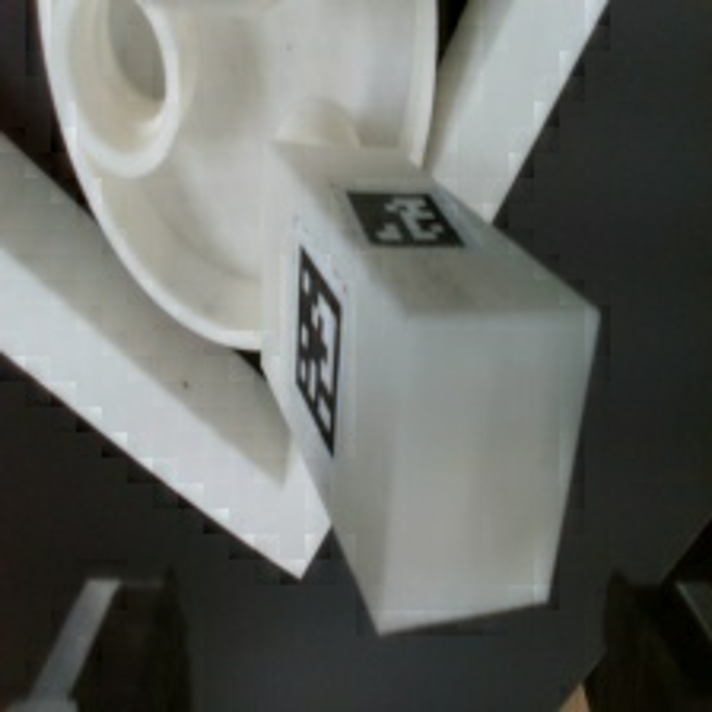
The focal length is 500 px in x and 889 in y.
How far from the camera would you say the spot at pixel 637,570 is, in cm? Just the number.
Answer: 24.1
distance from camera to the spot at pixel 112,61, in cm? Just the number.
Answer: 14.9
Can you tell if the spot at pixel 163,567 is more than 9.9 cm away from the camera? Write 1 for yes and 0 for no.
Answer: 1
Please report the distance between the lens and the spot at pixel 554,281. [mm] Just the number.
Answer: 90
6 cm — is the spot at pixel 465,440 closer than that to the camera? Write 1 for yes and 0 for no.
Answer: 0
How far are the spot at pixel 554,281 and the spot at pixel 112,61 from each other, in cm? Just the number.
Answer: 13.0
